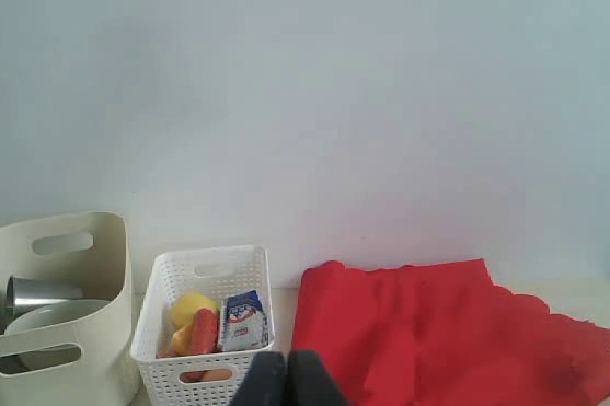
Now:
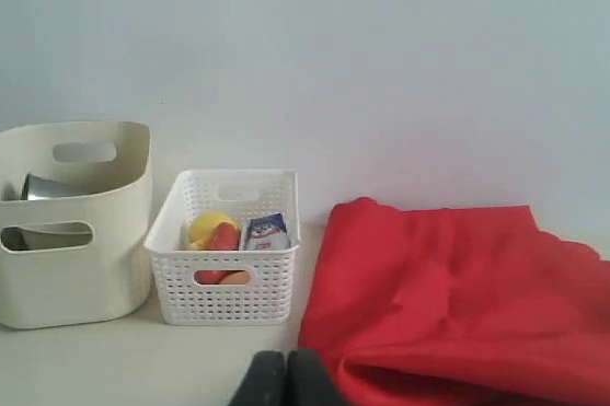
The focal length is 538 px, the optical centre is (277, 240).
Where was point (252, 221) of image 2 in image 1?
[229, 301]
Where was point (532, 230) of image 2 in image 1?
[488, 286]
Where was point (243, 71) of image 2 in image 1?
[210, 160]
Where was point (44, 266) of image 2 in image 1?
[38, 384]
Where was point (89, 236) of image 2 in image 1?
[78, 352]
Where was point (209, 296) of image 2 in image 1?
[195, 391]
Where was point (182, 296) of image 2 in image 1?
[170, 394]
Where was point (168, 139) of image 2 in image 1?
[142, 223]
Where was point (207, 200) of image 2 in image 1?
[185, 278]
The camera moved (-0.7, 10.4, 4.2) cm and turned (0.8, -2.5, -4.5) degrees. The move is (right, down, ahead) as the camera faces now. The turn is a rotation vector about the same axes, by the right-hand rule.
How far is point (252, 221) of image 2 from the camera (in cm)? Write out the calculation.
Same point in image 1: (229, 301)
Lens distortion: small
With the camera's turn undone = (229, 301) rotated by (-0.8, 2.5, 4.5) degrees = (248, 305)
Parallax in y = 305 - 221 = 84 px
Pixels from centre = 305 - 240 = 65 px
Depth = (focal length * move down - pixels from centre * move ahead) / parallax = (538 * 10.4 - 65 * 4.2) / 84 = (5595.2 - 273) / 84 = 5322.2 / 84 = 63.4 cm
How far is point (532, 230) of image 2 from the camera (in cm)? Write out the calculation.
Same point in image 1: (488, 286)
Lens distortion: small
With the camera's turn undone = (488, 286) rotated by (-0.8, 2.5, 4.5) degrees = (511, 312)
Parallax in y = 312 - 230 = 82 px
Pixels from centre = 312 - 240 = 72 px
Depth = (focal length * move down - pixels from centre * move ahead) / parallax = (538 * 10.4 - 72 * 4.2) / 82 = (5595.2 - 302.4) / 82 = 5292.8 / 82 = 64.5 cm
